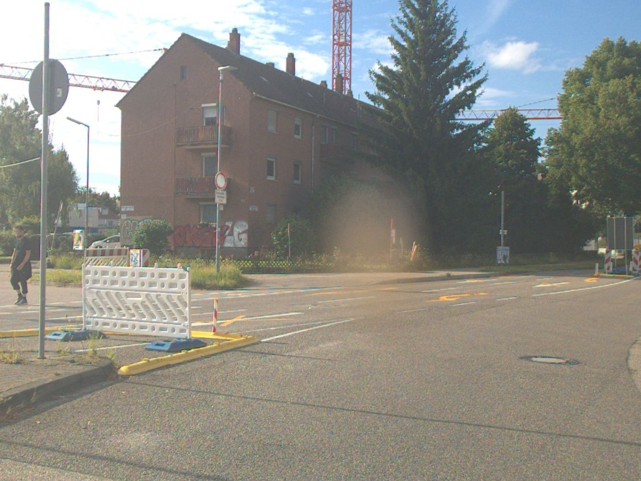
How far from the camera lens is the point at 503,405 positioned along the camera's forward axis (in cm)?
810

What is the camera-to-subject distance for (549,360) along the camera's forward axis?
1136 cm

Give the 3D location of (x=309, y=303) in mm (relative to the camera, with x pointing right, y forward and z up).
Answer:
(-283, 21006, -1488)

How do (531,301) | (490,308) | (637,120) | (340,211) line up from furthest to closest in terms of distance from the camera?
1. (637,120)
2. (340,211)
3. (531,301)
4. (490,308)

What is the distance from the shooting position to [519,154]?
73.3m

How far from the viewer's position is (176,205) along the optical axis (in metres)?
50.2

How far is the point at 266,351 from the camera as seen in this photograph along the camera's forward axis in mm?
11588

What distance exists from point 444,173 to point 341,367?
144 ft

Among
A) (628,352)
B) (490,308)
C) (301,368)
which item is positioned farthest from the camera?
(490,308)

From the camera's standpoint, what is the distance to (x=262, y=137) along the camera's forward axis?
49.3 m

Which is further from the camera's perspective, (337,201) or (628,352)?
(337,201)

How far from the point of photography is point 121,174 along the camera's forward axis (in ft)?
170

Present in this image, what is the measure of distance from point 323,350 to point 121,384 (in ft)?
12.9

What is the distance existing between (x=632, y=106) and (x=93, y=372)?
5874 centimetres

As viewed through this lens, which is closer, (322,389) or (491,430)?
(491,430)

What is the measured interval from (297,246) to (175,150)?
1017 cm

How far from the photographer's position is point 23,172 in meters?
69.4

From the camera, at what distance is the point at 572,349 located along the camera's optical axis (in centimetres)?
1269

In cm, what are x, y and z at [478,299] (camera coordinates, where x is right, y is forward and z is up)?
(427, 2290, -153)

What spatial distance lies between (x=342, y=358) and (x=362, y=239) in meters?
38.3

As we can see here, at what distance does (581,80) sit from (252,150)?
36.6 meters

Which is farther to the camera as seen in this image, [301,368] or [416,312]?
[416,312]

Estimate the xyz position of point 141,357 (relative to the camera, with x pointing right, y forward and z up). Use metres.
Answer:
(-2.28, 10.61, -1.42)
